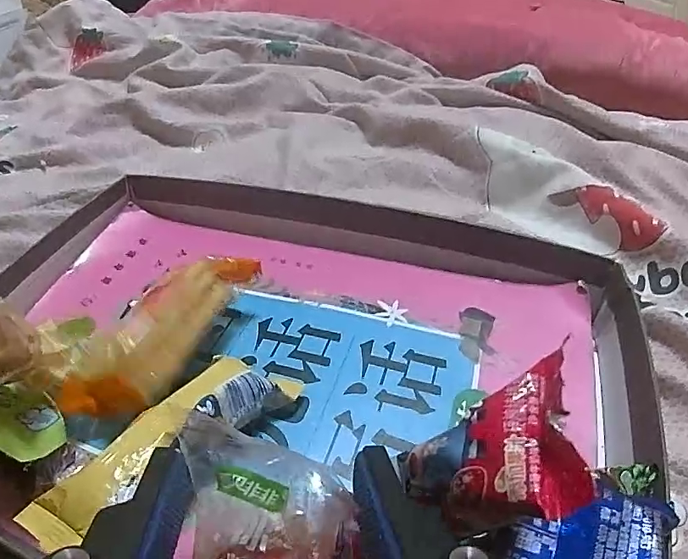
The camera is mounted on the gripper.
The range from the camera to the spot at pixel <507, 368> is 0.225 meters.
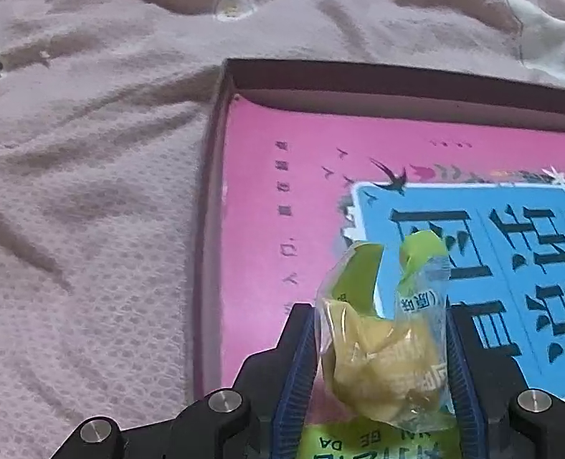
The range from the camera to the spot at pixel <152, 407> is 0.130 meters.
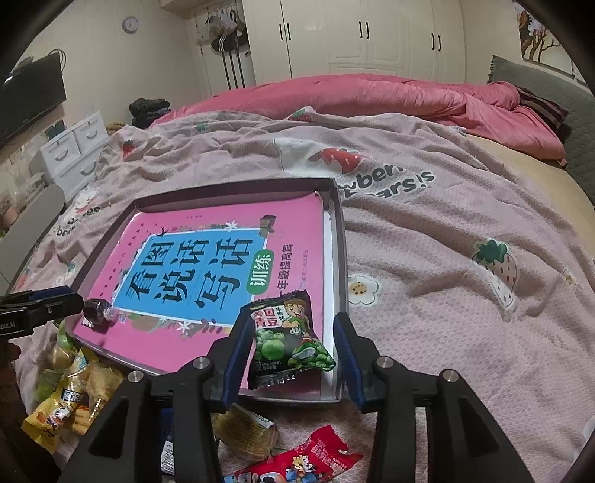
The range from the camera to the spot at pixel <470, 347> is 0.116 meters.
